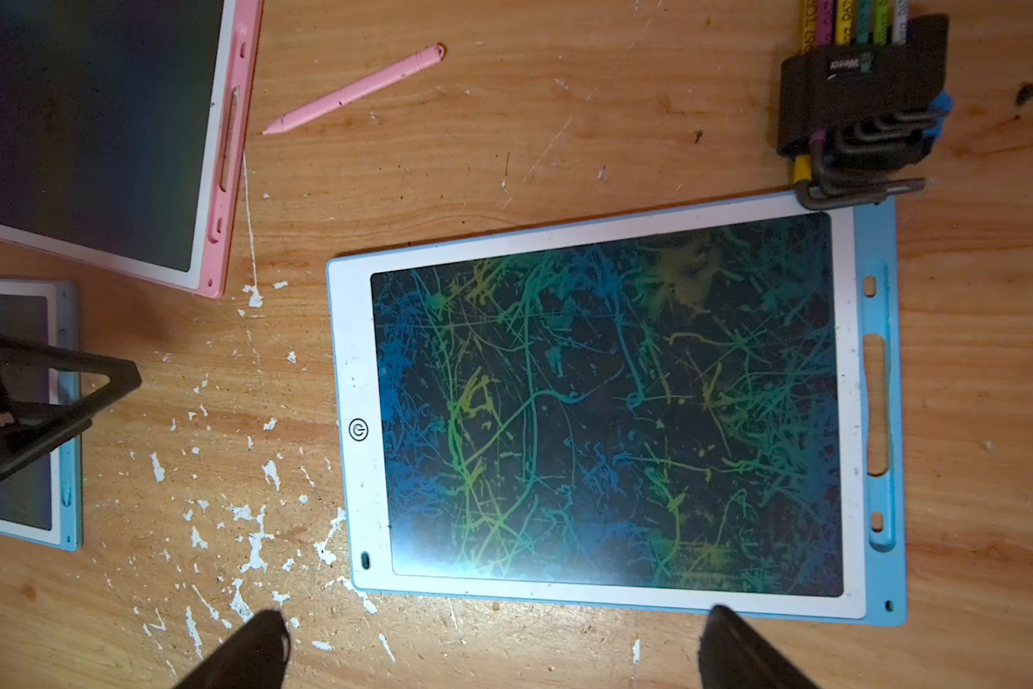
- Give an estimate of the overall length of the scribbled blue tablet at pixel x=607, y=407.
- 284mm
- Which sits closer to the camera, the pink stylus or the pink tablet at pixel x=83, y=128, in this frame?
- The pink stylus
